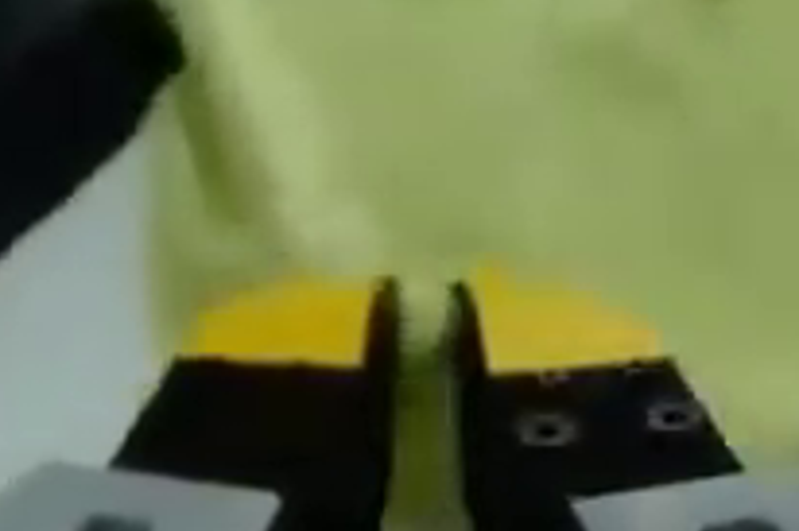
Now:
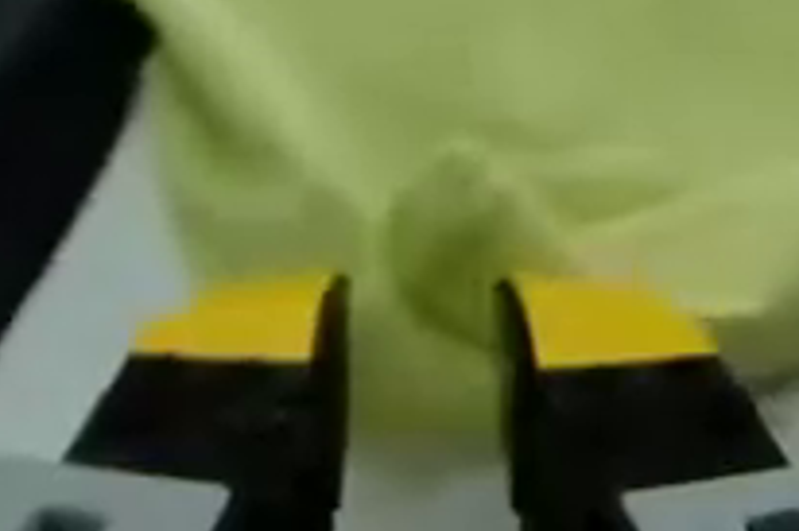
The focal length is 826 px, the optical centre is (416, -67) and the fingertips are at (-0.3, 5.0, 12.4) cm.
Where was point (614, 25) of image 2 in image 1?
[624, 191]
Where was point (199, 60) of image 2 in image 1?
[228, 101]
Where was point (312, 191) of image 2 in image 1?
[298, 267]
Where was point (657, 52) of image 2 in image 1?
[655, 230]
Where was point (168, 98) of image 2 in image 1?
[177, 131]
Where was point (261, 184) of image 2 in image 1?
[248, 244]
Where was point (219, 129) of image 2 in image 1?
[221, 177]
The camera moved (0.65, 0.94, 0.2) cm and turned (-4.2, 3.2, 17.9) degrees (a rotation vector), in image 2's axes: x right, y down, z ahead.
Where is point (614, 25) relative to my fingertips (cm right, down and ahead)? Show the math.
Same point in image 1: (624, 191)
Lens distortion: too large to triangulate
Depth by eye ≈ 17.7 cm
Right of the camera ≈ 4.4 cm
Down from the camera ≈ 2.0 cm
Offset = (right, down, depth) − fingertips = (4.4, 2.0, 17.7) − (-0.3, 5.0, 12.4) = (4.7, -3.0, 5.3) cm
Is that point where the fingertips would close? no
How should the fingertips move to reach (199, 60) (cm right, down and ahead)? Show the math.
Same point in image 1: (228, 101)
Lens distortion: too large to triangulate
Depth by eye ≈ 16.5 cm
Right of the camera ≈ -4.5 cm
Down from the camera ≈ 2.6 cm
Offset = (right, down, depth) − fingertips = (-4.5, 2.6, 16.5) − (-0.3, 5.0, 12.4) = (-4.2, -2.4, 4.1) cm
Is that point where the fingertips would close? no
